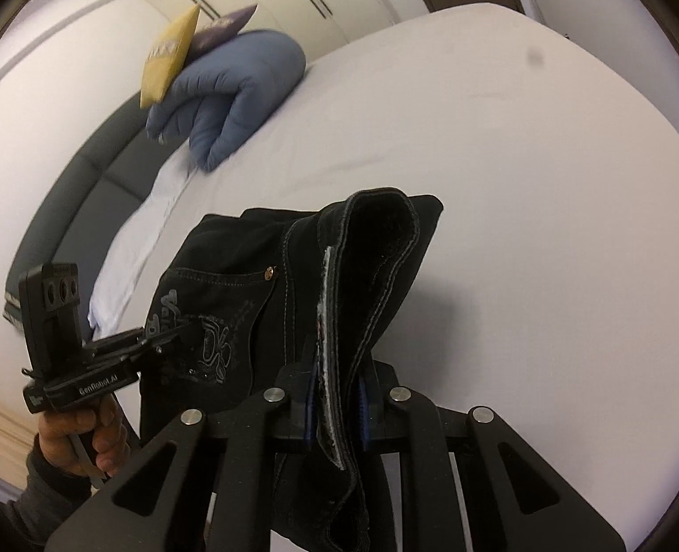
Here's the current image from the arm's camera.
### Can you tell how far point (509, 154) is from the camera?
20.8cm

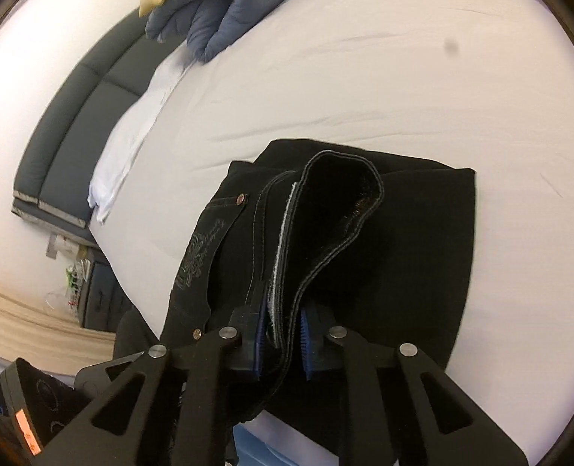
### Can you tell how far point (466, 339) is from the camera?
11.3cm

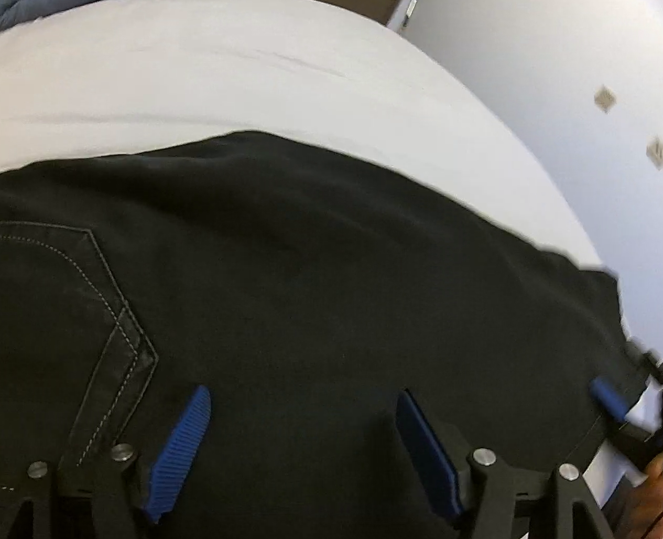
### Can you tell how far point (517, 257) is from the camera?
23.6cm

